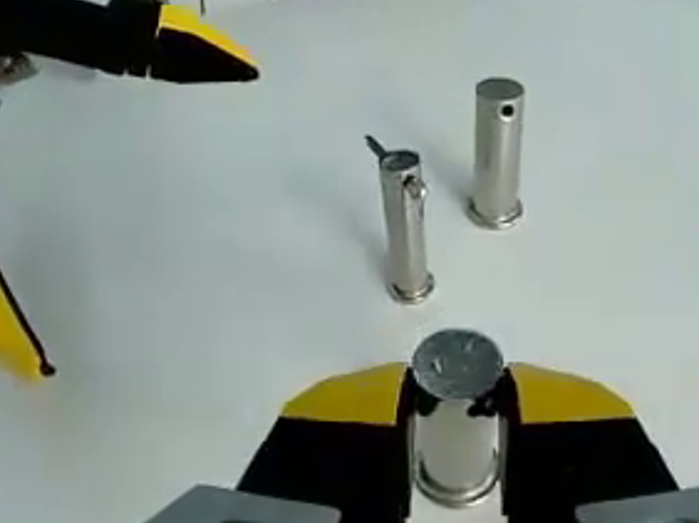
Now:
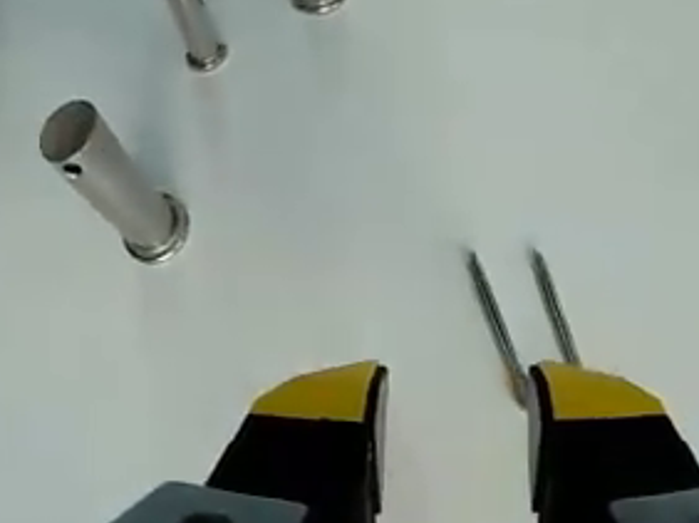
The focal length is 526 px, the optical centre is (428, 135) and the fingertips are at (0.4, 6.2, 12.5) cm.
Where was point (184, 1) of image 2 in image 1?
[411, 227]
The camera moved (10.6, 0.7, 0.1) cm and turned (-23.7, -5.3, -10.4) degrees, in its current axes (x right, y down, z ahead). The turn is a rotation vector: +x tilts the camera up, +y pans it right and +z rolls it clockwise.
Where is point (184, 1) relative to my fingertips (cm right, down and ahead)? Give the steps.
Match in image 1: (411, 227)
Lens distortion: too large to triangulate
Depth ≈ 18.0 cm
Right of the camera ≈ -9.3 cm
Down from the camera ≈ -5.1 cm
Offset = (right, down, depth) − fingertips = (-9.3, -5.1, 18.0) − (0.4, 6.2, 12.5) = (-9.7, -11.3, 5.5) cm
Is that point where the fingertips would close? no
